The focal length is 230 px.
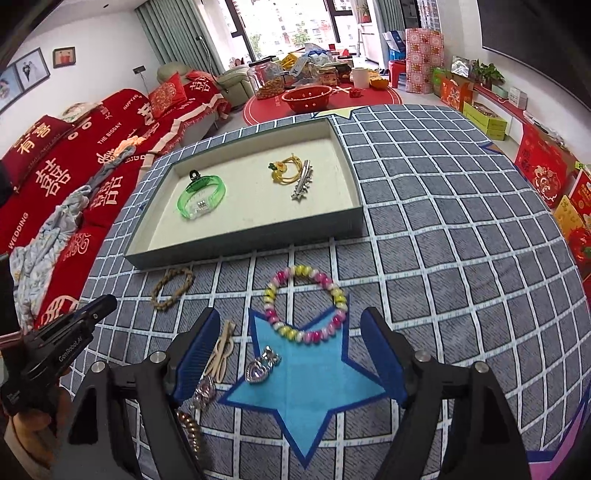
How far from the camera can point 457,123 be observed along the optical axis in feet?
0.96

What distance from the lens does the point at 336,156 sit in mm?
293

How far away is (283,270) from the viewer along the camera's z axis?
203mm

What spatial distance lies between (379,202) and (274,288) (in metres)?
0.14

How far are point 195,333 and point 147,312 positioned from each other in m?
0.19

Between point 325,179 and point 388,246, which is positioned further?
point 325,179

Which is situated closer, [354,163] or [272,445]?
[272,445]

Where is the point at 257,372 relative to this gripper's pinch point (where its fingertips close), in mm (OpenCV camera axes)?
(-26, 57, 29)

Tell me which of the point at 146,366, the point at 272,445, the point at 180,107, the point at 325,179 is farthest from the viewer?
the point at 180,107

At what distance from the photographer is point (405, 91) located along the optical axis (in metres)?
1.74

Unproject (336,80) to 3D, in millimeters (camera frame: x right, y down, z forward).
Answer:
(225, -825, 844)

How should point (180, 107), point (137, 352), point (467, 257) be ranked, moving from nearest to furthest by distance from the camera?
point (467, 257) < point (137, 352) < point (180, 107)

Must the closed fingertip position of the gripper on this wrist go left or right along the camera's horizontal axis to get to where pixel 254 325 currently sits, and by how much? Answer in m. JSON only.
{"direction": "left", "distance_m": 0.031}

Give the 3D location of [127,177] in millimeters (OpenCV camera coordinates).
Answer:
(-808, -374, 878)

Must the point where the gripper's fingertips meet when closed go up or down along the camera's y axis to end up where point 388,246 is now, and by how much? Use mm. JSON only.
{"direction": "up", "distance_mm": 42}

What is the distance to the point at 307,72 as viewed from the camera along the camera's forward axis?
931 mm

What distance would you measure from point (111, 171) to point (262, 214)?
1.26 m

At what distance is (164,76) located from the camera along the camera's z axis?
1647 mm

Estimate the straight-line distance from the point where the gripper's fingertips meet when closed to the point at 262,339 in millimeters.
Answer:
64

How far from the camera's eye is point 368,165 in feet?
0.88

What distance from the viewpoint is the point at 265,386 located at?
0.504 feet

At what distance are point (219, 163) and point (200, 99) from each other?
1.83 m

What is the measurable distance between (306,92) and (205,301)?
2.781ft

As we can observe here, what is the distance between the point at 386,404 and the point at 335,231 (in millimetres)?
155

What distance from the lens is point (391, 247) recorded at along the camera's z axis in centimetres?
19.5

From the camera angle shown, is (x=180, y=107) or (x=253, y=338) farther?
(x=180, y=107)

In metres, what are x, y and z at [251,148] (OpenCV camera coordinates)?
(-0.062, -0.172, 0.345)
